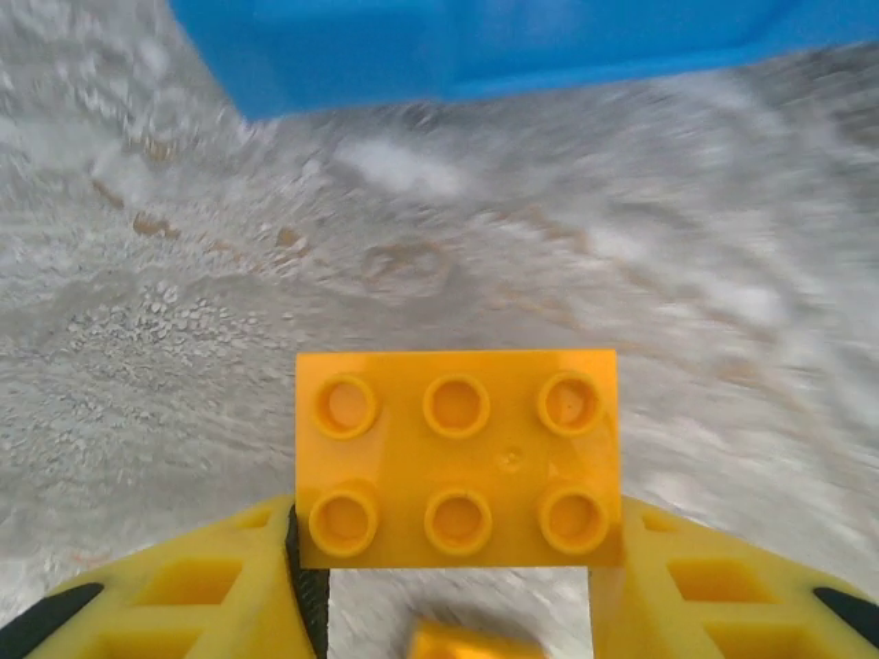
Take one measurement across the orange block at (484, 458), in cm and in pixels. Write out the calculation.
Actual size ≈ 4.7 cm
Opposite edges: (296, 461), (619, 457)
Size in the image = sqrt((619 - 296)^2 + (461 - 457)^2) = 323 px
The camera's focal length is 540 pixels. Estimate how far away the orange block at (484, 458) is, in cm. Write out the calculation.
Distance = focal length * actual size / size in the image = 540 * 4.7 / 323 = 7.9 cm
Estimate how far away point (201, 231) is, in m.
0.134
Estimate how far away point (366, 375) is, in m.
0.079
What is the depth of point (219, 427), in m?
0.130
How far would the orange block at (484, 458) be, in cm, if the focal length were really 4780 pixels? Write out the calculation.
Distance = focal length * actual size / size in the image = 4780 * 4.7 / 323 = 69.6 cm
